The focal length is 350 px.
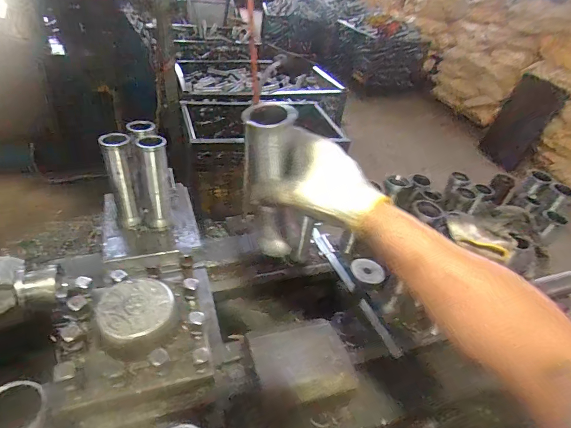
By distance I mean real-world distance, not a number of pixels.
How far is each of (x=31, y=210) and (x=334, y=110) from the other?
206.1cm

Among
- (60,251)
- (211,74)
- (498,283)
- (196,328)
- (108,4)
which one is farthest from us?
(211,74)

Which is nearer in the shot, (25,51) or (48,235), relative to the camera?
(48,235)

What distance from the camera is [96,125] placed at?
2235 mm

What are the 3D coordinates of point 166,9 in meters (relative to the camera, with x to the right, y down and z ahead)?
(-0.643, -1.098, 1.852)

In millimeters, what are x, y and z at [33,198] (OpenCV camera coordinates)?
(-1630, -100, 2189)

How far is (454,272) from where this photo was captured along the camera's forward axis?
32.5 centimetres

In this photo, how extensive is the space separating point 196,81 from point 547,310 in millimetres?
2225

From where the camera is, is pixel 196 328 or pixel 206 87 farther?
pixel 206 87

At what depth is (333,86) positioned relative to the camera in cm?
229.8

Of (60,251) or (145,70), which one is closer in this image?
(60,251)

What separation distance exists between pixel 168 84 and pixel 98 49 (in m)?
0.52

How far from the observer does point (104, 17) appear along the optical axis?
200.7 centimetres

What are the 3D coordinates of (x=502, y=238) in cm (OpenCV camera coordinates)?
(39.5, 4.4, 65.3)

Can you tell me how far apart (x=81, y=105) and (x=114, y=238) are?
6.417ft

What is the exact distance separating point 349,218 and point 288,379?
0.860 feet

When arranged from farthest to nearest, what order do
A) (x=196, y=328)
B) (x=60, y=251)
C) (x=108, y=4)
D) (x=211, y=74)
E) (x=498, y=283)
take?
1. (x=211, y=74)
2. (x=108, y=4)
3. (x=60, y=251)
4. (x=196, y=328)
5. (x=498, y=283)

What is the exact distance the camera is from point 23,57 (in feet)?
6.59

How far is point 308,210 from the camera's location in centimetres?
35.1

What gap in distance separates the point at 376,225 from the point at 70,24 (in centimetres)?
246.5

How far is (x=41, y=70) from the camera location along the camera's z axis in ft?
6.79

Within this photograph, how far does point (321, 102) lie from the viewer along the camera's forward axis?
7.780ft

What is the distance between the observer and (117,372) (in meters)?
0.36
